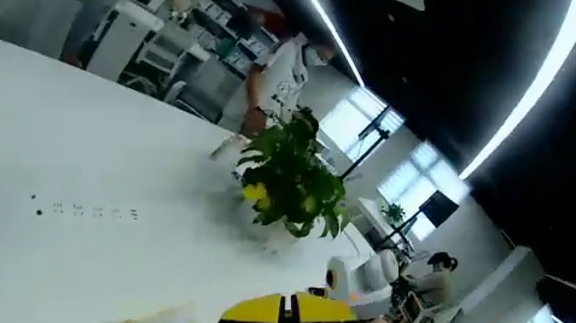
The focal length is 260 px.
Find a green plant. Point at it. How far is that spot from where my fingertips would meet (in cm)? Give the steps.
Where the fingertips would meet: at (283, 273), depth ≈ 12.4 cm
Green plant: at (294, 188), depth ≈ 63.1 cm
Forward = object depth − fingertip depth = 63.1 − 12.4 = 50.7 cm
Right of the fingertips ≈ 1.7 cm
Down from the fingertips ≈ -1.7 cm
Total distance = √(forward² + right² + down²) = √(50.7² + 1.7² + (-1.7)²) = 50.8 cm
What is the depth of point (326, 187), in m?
0.653
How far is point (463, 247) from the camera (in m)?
3.960
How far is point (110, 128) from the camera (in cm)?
56.3
